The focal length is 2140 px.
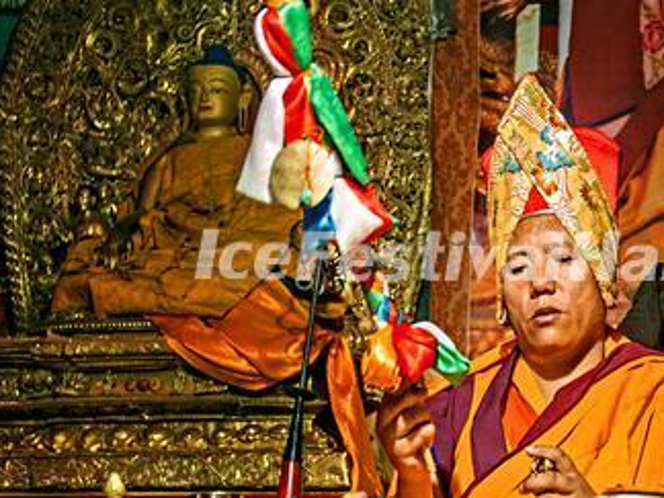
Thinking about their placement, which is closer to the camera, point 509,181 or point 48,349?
point 509,181

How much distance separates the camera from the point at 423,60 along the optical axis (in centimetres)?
606

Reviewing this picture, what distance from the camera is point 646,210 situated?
5761 millimetres

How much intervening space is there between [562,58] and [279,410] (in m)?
1.35

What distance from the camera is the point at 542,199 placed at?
4254 mm

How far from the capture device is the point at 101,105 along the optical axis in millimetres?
6297

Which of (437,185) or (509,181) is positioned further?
(437,185)

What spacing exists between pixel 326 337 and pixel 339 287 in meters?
0.13

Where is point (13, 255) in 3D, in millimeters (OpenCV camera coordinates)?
(-899, 18, 6161)

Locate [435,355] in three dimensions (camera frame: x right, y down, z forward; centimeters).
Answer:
(18, 18, 370)

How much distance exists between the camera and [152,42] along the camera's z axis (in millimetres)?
6310

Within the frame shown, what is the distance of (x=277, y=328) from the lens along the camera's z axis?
5558mm

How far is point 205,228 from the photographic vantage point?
232 inches

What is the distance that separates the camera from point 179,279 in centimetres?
577

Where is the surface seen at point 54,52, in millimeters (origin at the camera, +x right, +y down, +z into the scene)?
(-806, -573, 6331)

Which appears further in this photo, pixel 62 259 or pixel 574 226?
pixel 62 259

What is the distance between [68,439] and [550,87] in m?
1.65

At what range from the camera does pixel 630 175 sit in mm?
5826

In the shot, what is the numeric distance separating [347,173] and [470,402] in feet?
1.71

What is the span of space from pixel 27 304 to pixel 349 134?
229 centimetres

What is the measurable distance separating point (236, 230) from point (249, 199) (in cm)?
9
